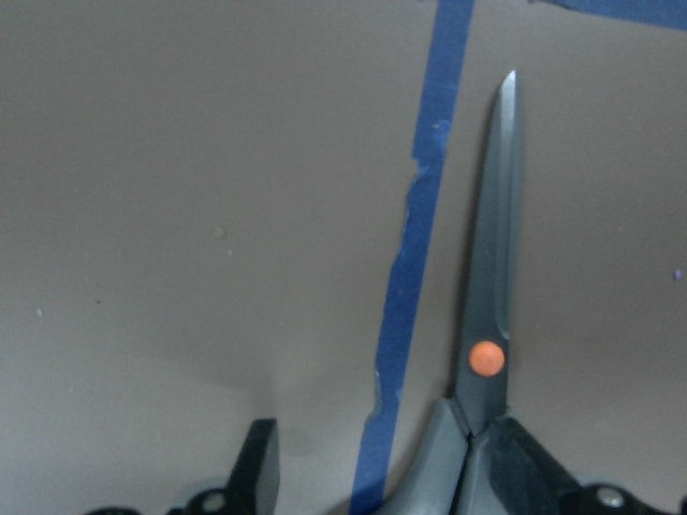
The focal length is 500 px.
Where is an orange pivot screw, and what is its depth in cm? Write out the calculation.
Pixel: (487, 358)
Edges: (469, 358), (505, 358)
Size in the image = 505 − 469 = 36 px
Physical size ≈ 1.1 cm
Depth = focal length × physical size ÷ size in the image = 500 × 1.1 ÷ 36 = 15.3 cm
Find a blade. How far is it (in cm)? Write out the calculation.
Pixel: (480, 396)
Edges: (477, 434), (502, 83)
Size in the image = √((502 − 477)² + (434 − 83)²) = 352 px
Physical size ≈ 10.3 cm
Depth = focal length × physical size ÷ size in the image = 500 × 10.3 ÷ 352 = 14.6 cm
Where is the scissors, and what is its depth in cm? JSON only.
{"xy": [478, 466], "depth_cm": 14.9}
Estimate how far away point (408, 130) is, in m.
0.14
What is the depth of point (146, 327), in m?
0.15
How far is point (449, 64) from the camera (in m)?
0.14
